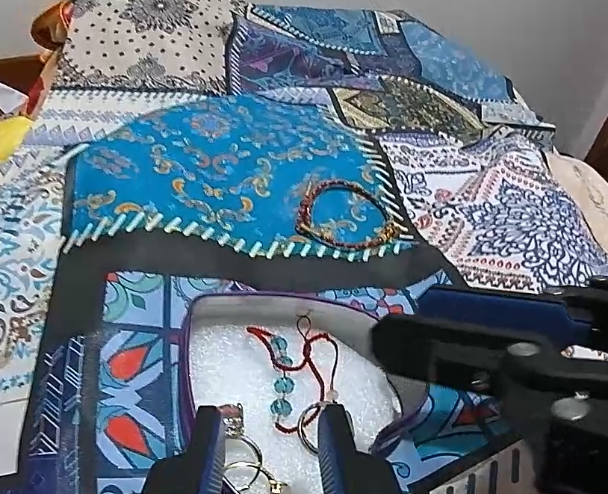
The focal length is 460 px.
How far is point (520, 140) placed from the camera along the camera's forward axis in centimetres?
38.7

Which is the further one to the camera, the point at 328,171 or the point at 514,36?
the point at 514,36

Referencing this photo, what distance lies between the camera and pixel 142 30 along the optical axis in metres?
0.523

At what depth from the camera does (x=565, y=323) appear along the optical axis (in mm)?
123

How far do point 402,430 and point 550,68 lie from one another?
213.2cm

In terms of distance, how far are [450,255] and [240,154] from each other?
6.26 inches

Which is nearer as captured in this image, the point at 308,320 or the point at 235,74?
the point at 308,320

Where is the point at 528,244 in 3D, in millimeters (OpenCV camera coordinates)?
(138, -5, 259)

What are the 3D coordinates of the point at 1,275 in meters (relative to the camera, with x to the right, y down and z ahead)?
(-0.166, 0.011, 0.213)

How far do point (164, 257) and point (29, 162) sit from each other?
237mm

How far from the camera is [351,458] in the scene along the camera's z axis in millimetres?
92

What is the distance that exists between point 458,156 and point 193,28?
40.1 centimetres

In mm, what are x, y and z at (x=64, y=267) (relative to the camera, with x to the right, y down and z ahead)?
(-126, 8, 219)

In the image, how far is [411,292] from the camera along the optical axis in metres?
0.259

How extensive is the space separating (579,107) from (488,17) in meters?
0.803

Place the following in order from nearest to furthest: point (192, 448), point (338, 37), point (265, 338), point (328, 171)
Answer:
point (192, 448) → point (265, 338) → point (328, 171) → point (338, 37)

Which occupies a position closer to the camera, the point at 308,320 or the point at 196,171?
the point at 308,320

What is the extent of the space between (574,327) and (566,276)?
13.9cm

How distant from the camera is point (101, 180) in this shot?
0.829ft

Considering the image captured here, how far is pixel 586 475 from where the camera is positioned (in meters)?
0.060

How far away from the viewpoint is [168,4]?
54.5 centimetres

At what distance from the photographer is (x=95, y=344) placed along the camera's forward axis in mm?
181

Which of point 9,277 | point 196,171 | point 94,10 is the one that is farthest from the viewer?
point 94,10
